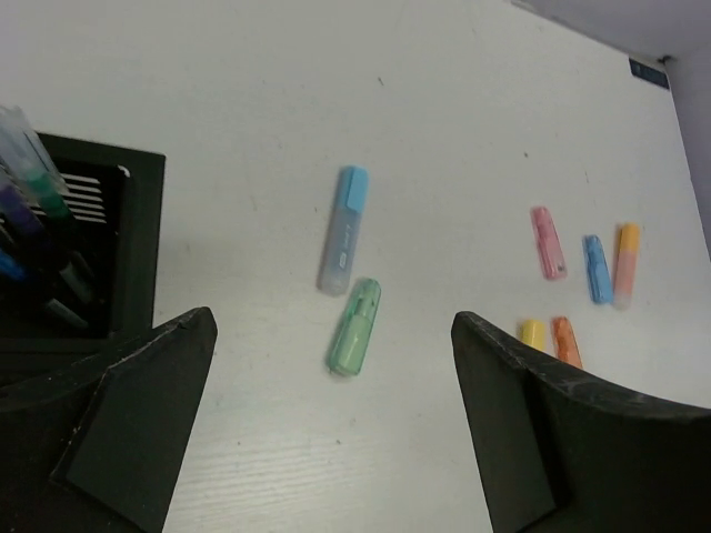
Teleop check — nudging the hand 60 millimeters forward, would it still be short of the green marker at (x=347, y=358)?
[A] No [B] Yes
B
